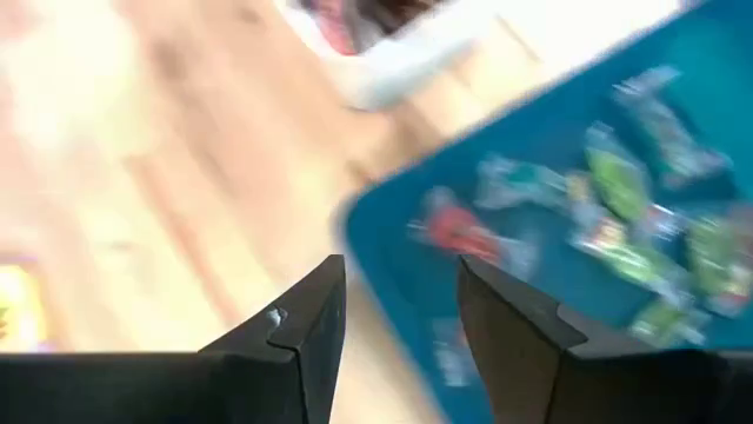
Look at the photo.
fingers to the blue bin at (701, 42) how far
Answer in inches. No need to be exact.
10
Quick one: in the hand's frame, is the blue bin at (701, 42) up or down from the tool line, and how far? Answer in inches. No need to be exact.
up 3
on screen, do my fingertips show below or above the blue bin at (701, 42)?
below
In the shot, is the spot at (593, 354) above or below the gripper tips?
below
